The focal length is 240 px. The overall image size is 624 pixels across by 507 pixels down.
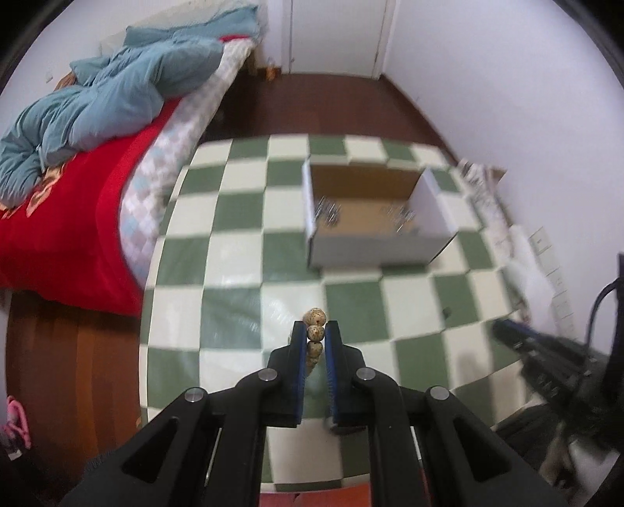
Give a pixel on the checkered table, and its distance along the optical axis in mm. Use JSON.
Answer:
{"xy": [242, 218], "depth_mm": 331}

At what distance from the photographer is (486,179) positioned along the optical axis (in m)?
0.689

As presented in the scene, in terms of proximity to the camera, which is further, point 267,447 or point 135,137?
point 135,137

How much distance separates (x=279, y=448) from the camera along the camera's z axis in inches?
7.90

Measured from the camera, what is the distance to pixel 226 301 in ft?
0.900

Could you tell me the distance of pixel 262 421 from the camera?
0.059 m

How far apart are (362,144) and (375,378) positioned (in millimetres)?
468

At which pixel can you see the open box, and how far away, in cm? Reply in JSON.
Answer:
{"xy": [374, 249], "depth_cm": 27.2}

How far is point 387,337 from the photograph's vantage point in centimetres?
26.8

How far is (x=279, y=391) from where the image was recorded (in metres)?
0.071

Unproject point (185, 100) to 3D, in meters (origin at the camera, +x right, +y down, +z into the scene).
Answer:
(-0.371, -0.474, 0.495)

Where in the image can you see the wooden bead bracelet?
(315, 332)

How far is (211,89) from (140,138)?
385mm

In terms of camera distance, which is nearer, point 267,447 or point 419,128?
point 267,447

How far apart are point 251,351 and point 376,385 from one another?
21.2cm

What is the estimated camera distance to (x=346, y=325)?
0.893 ft

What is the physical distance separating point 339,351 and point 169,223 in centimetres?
34.4

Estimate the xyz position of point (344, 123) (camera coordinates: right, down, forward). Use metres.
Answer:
(0.182, -0.848, 1.248)

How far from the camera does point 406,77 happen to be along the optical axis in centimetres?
136.6

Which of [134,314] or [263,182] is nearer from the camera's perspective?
[263,182]
